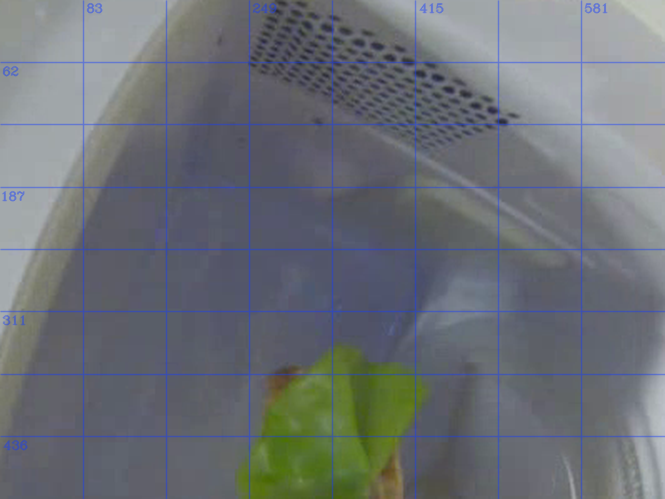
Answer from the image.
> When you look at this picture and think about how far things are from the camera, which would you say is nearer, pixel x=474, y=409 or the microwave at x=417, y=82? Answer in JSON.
{"estimate": "microwave at x=417, y=82"}
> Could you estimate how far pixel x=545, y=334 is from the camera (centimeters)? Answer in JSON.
{"estimate_cm": 20.6}
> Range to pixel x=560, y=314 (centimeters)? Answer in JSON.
{"estimate_cm": 20.5}
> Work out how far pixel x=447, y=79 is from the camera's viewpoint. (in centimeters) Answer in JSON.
{"estimate_cm": 10.3}
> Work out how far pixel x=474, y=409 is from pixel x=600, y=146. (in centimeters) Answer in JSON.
{"estimate_cm": 15.7}
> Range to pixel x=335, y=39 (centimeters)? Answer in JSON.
{"estimate_cm": 10.3}
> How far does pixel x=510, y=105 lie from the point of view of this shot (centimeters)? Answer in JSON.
{"estimate_cm": 10.2}
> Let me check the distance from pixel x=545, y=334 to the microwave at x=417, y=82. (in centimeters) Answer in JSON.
{"estimate_cm": 14.3}
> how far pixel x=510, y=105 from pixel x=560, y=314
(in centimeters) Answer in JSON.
{"estimate_cm": 13.3}
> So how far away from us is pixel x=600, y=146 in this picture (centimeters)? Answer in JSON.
{"estimate_cm": 9.9}
